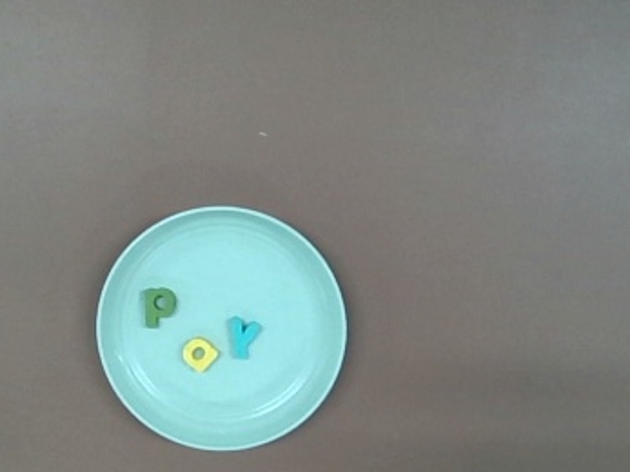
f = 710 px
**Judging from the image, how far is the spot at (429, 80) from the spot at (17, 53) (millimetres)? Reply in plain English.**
My estimate is 323 mm.

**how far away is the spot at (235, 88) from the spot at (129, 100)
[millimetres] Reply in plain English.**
Around 83 mm.

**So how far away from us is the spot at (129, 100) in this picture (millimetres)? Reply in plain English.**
About 554 mm from the camera.

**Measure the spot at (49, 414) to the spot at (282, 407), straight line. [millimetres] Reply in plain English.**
Roughly 198 mm.

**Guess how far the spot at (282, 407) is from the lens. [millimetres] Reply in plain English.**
Approximately 573 mm.

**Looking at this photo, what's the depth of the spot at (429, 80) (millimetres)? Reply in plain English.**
About 574 mm from the camera.

